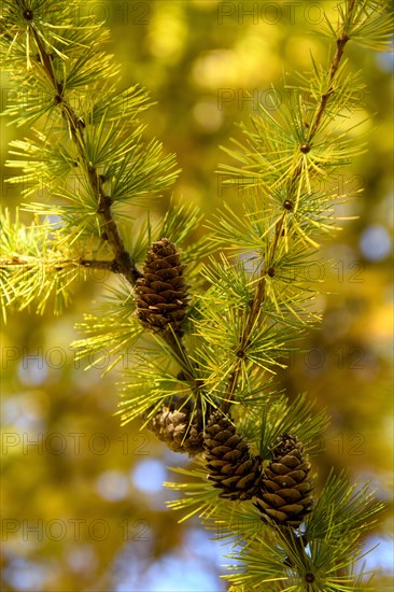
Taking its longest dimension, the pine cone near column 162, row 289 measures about 3.1 cm.
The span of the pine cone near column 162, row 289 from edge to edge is 1.7 cm.
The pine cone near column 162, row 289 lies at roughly 37.9 cm from the camera.
